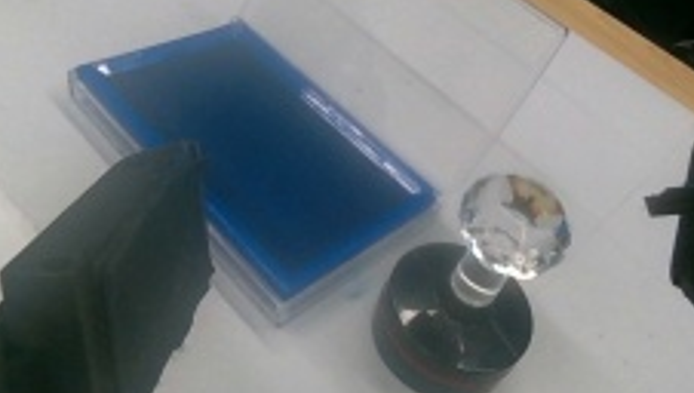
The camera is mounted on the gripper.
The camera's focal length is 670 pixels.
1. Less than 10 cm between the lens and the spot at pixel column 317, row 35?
No.
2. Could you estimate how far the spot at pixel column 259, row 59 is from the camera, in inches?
12.0 in.
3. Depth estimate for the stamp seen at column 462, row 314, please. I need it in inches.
8.7 in.
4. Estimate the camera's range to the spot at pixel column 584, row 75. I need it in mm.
397 mm.
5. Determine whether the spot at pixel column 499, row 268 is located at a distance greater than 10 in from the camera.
No.
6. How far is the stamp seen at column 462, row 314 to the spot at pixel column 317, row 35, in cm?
14.9 cm.
